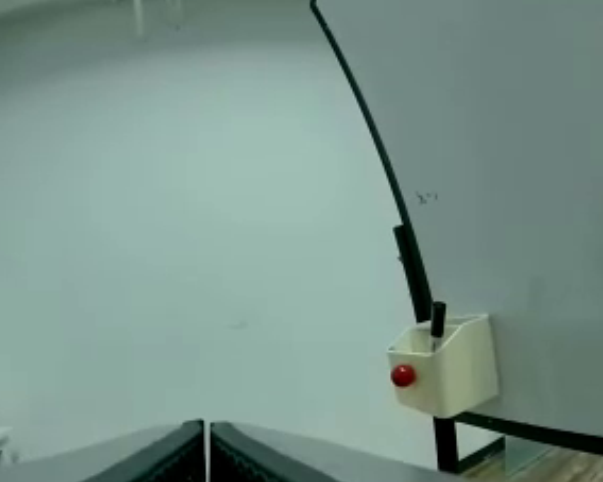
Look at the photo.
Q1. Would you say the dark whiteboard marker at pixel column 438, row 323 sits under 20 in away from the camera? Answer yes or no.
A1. Yes.

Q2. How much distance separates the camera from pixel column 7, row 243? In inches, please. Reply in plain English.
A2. In camera coordinates, pixel column 7, row 243 has a depth of 47.6 in.

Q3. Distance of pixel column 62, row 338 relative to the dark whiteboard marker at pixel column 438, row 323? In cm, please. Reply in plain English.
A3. As the crow flies, the dark whiteboard marker at pixel column 438, row 323 to pixel column 62, row 338 is 156.5 cm.

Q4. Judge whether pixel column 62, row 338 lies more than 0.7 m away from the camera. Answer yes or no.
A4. Yes.

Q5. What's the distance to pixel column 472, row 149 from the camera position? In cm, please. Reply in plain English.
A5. In this image, the depth of pixel column 472, row 149 is roughly 44.3 cm.

